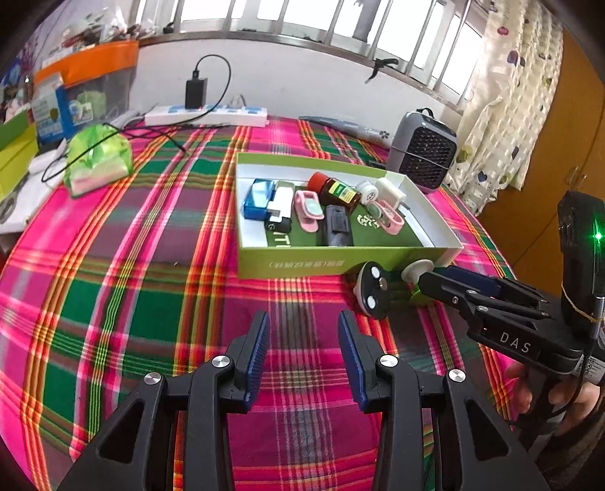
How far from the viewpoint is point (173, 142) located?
0.298 meters

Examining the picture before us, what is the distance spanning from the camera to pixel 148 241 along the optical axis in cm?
17.1

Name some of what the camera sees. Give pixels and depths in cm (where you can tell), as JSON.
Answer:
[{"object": "spool", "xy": [416, 280]}, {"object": "green box", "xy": [340, 261], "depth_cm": 17.9}]

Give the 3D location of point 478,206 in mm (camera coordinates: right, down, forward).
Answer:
(811, -230, 821)

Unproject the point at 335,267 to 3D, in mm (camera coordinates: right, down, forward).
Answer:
(27, 9, 185)

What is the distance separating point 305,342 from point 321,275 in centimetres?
6.0

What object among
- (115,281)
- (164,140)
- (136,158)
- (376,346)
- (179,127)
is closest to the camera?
(376,346)

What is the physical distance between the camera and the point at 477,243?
1.033 feet

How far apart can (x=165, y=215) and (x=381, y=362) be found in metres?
0.215

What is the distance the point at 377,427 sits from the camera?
117mm

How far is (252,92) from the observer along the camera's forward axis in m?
0.514

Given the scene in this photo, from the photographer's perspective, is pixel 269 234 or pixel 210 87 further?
pixel 210 87

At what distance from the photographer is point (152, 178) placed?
22.8 cm

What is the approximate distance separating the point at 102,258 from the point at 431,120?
0.451 meters

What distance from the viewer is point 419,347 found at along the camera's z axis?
0.544 ft

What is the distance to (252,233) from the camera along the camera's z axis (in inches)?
7.96

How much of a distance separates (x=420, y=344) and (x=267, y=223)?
17.1 cm

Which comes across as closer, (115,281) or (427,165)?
(115,281)
